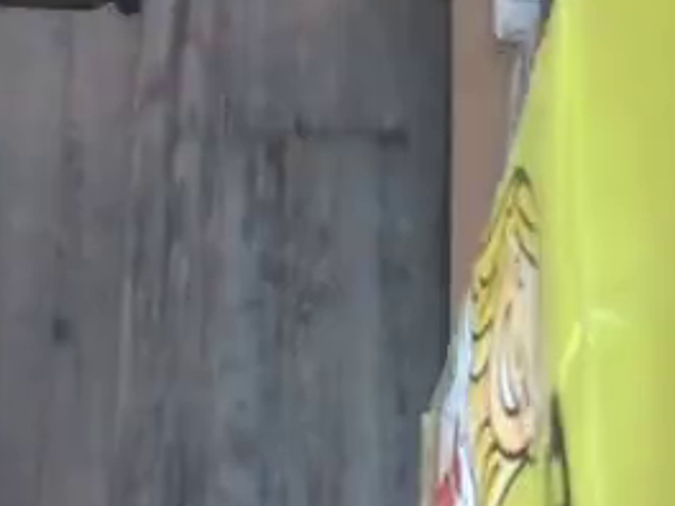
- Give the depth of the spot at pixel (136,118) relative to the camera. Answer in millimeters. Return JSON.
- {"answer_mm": 1141}
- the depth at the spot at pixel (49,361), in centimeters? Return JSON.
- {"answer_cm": 106.9}
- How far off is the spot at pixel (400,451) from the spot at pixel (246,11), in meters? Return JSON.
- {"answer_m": 0.357}
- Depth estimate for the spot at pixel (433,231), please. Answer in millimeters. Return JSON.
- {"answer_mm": 1102}
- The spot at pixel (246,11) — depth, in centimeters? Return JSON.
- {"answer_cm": 117.4}
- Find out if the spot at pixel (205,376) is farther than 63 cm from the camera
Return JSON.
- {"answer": true}
